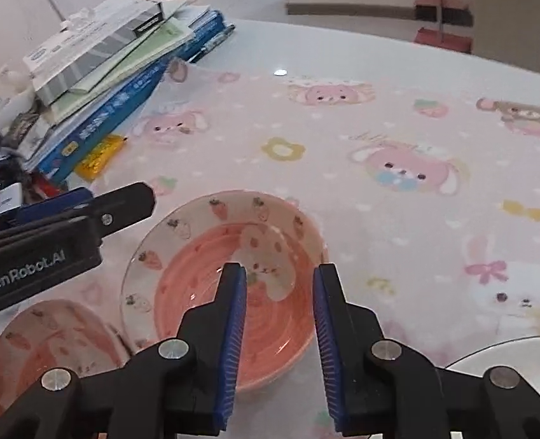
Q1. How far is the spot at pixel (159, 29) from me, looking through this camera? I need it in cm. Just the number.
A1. 42

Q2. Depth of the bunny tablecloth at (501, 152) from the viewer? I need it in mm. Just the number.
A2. 268

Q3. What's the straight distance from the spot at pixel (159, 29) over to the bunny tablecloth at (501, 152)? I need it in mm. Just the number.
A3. 399

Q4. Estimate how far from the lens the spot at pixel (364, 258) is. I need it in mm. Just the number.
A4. 257

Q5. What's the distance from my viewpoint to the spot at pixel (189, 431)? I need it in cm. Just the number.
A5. 7

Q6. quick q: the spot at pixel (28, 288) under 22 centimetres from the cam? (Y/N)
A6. Y

